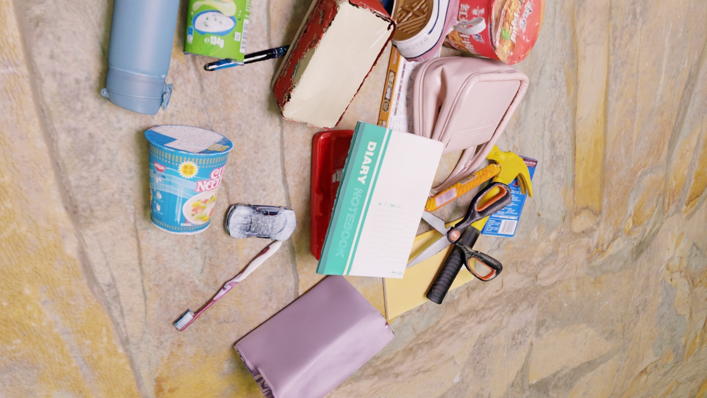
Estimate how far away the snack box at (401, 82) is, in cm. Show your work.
Edges: (395, 47), (382, 127)
Real size: about 12.1 cm
Size in the image = sqrt((395 - 382)^2 + (127 - 47)^2) = 81 px
Focal length: about 510 px
Depth = focal length * real size / size in the image = 510 * 12.1 / 81 = 76.2 cm
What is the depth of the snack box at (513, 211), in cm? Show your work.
Edges: (535, 159), (495, 236)
Real size: about 16.3 cm
Size in the image = sqrt((535 - 495)^2 + (236 - 159)^2) = 87 px
Depth = focal length * real size / size in the image = 510 * 16.3 / 87 = 95.6 cm
